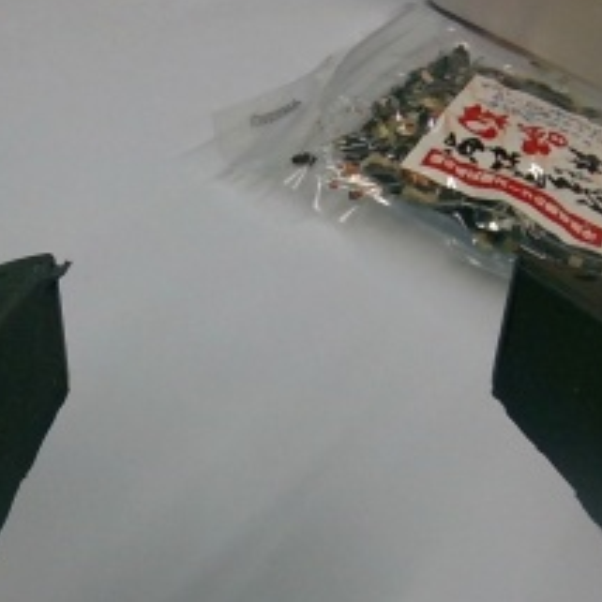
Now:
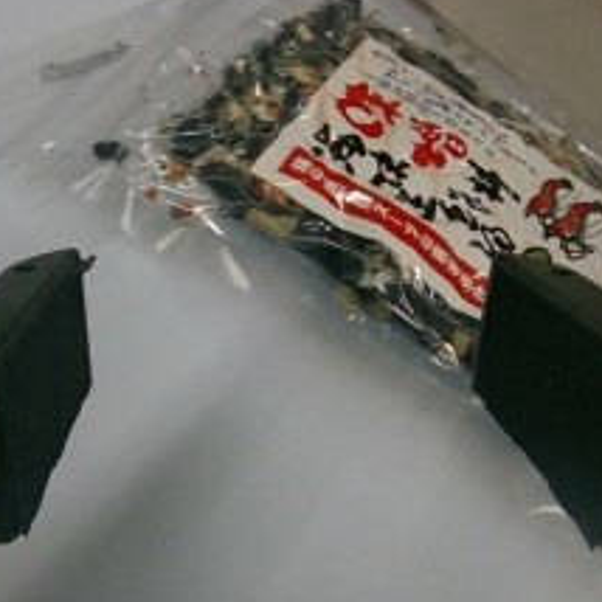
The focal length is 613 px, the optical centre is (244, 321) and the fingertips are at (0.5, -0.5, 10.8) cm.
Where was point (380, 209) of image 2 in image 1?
[500, 182]
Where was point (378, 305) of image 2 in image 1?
[507, 242]
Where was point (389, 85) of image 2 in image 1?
[497, 105]
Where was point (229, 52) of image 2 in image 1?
[373, 95]
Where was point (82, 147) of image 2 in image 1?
[284, 160]
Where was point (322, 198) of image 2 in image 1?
[455, 178]
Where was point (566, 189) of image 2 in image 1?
out of view
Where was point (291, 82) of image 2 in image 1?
[421, 109]
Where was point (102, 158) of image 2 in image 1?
[299, 164]
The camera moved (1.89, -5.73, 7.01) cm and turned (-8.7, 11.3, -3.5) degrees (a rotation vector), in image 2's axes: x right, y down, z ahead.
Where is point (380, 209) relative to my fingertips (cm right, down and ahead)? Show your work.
Same point in image 1: (500, 182)
Lens distortion: small
With the camera's turn undone = (500, 182) rotated by (8.7, -11.3, 3.5) degrees = (385, 104)
Shift in y = 104 − 209 = -105 px
Pixels from centre = 104 − 321 = -217 px
Depth = (focal length × move down − pixels from centre × move ahead) ÷ shift = (613 × (-5.73) − (-217) × 7.01) ÷ (-105) = (-3512.49 − (-1521.17)) ÷ (-105) = -1991.32 ÷ (-105) = 19.0 cm
Right of the camera = (x − centre x) × depth ÷ focal length = (380 − 244) × 19.0 ÷ 613 = 4.2 cm
Down from the camera = (y − centre y) × depth ÷ focal length = (209 − 321) × 19.0 ÷ 613 = -3.5 cm
From the fingertips = (right, down, depth) − fingertips = (4.2, -3.5, 19.0) − (0.5, -0.5, 10.8) = (3.7, -3.0, 8.2) cm
Is that point where the fingertips would close? no
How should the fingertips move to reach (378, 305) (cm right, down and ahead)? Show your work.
Same point in image 1: (507, 242)
Lens distortion: small
With the camera's turn undone = (507, 242) rotated by (8.7, -11.3, 3.5) degrees = (385, 165)
Shift in y = 165 − 305 = -140 px
Pixels from centre = 165 − 321 = -156 px
Depth = (focal length × move down − pixels from centre × move ahead) ÷ shift = (613 × (-5.73) − (-156) × 7.01) ÷ (-140) = (-3512.49 − (-1093.56)) ÷ (-140) = -2418.93 ÷ (-140) = 17.3 cm
Right of the camera = (x − centre x) × depth ÷ focal length = (378 − 244) × 17.3 ÷ 613 = 3.8 cm
Down from the camera = (y − centre y) × depth ÷ focal length = (305 − 321) × 17.3 ÷ 613 = -0.5 cm
From the fingertips = (right, down, depth) − fingertips = (3.8, -0.5, 17.3) − (0.5, -0.5, 10.8) = (3.3, 0.0, 6.5) cm
Is that point where the fingertips would close? no
